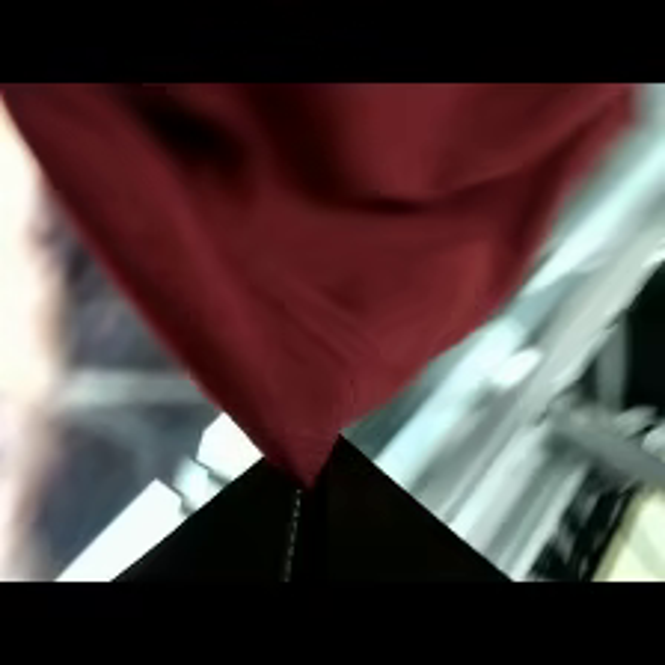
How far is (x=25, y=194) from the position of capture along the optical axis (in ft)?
0.847

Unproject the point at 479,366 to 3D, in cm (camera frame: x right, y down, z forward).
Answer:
(12.8, 1.7, 54.1)

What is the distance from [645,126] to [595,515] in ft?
1.346

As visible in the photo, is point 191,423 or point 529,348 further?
point 529,348

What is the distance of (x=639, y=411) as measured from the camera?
2.314 ft

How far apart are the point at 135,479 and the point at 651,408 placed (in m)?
0.558

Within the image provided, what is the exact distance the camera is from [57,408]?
11.15 inches

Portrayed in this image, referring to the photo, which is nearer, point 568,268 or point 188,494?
point 188,494

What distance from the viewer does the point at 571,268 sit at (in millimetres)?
635

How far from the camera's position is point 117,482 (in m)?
0.310

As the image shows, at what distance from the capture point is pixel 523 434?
61.8 cm

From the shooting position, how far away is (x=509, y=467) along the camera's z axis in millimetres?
607

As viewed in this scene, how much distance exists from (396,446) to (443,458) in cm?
6.4

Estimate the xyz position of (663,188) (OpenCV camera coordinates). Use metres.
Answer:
(0.375, -0.165, 0.757)

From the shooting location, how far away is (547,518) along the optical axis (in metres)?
0.689

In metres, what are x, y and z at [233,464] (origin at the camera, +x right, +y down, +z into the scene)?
(-0.038, 0.060, 0.356)

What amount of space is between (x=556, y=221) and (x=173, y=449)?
1.339ft

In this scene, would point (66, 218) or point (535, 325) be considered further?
point (535, 325)

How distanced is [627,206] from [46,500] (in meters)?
0.622

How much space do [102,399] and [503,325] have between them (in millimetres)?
354

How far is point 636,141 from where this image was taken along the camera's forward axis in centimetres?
68.3
